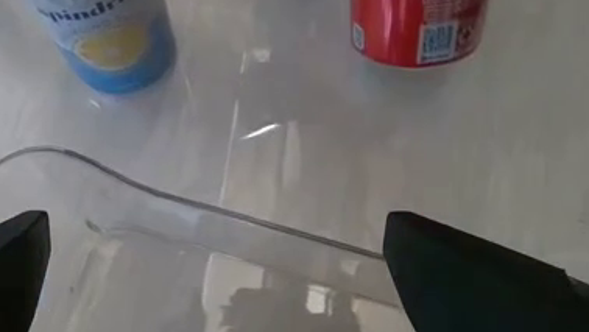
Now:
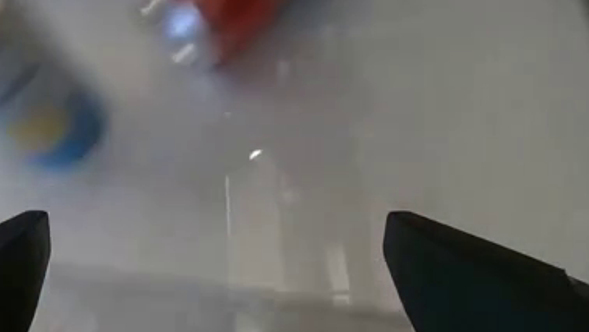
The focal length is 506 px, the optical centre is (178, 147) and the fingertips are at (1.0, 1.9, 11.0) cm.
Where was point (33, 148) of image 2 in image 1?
[99, 69]
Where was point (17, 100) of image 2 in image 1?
[110, 13]
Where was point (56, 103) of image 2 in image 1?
[145, 23]
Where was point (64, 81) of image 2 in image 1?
[157, 3]
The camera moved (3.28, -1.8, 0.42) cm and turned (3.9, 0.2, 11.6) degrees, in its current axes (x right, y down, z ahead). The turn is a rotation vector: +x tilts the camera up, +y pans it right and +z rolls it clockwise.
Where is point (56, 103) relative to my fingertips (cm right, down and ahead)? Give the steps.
Match in image 1: (145, 23)
Lens distortion: small
Corrected for the turn = (145, 23) rotated by (-3.9, -0.2, -11.6) degrees = (123, 68)
Parallax in x = 123 - 56 = 67 px
Pixels from centre = 123 - 178 = -55 px
Depth = (focal length * move right - pixels from centre * move ahead) / parallax = (506 * 3.28 - (-55) * 0.42) / 67 = (1659.68 - (-23.1)) / 67 = 1682.78 / 67 = 25.1 cm
Right of the camera = (x - centre x) * depth / focal length = (56 - 178) * 25.1 / 506 = -6.1 cm
Down from the camera = (y - centre y) * depth / focal length = (103 - 147) * 25.1 / 506 = -2.2 cm
From the fingertips = (right, down, depth) - fingertips = (-6.1, -2.2, 25.1) - (1.0, 1.9, 11.0) = (-7.1, -4.1, 14.1) cm
Between the fingers? no
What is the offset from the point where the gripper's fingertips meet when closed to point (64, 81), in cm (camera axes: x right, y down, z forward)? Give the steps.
Match in image 1: (157, 3)
Lens distortion: small
Corrected for the turn = (157, 3) rotated by (-3.9, -0.2, -11.6) degrees = (131, 46)
Parallax in x = 131 - 64 = 67 px
Pixels from centre = 131 - 178 = -47 px
Depth = (focal length * move right - pixels from centre * move ahead) / parallax = (506 * 3.28 - (-47) * 0.42) / 67 = (1659.68 - (-19.74)) / 67 = 1679.42 / 67 = 25.1 cm
Right of the camera = (x - centre x) * depth / focal length = (64 - 178) * 25.1 / 506 = -5.7 cm
Down from the camera = (y - centre y) * depth / focal length = (81 - 147) * 25.1 / 506 = -3.3 cm
From the fingertips = (right, down, depth) - fingertips = (-5.7, -3.3, 25.1) - (1.0, 1.9, 11.0) = (-6.7, -5.2, 14.1) cm
Between the fingers? no
